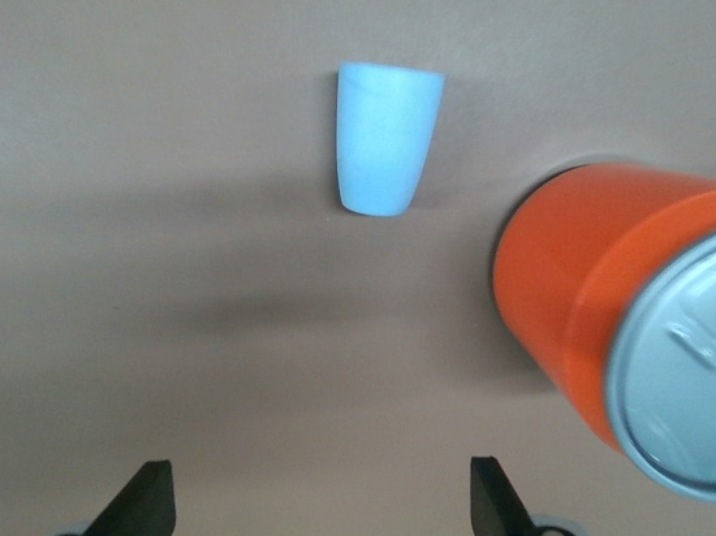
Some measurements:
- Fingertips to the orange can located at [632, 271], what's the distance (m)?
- 0.191m
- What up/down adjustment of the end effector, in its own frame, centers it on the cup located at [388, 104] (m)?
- up 0.159m
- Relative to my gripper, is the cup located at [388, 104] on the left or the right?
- right
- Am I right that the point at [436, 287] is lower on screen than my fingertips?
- no
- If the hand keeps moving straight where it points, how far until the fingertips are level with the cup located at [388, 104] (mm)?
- 194mm
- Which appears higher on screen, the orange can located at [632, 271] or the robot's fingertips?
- the orange can located at [632, 271]
